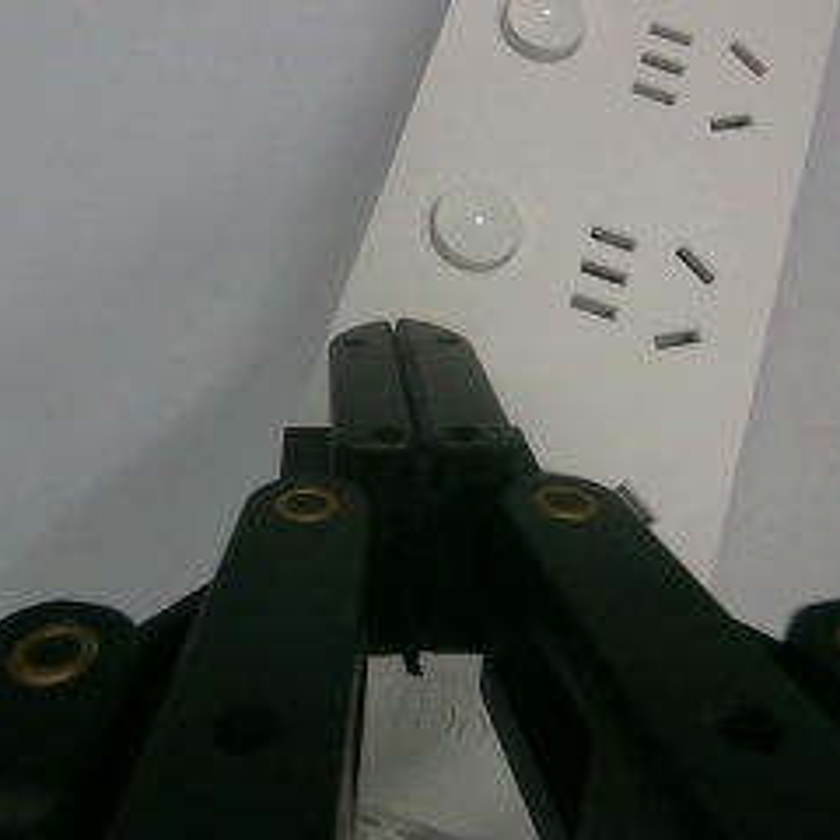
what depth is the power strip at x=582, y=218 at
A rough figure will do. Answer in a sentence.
From where the picture was taken, the power strip at x=582, y=218 is about 13 cm away.
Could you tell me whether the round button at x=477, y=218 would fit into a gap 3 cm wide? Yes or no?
Yes
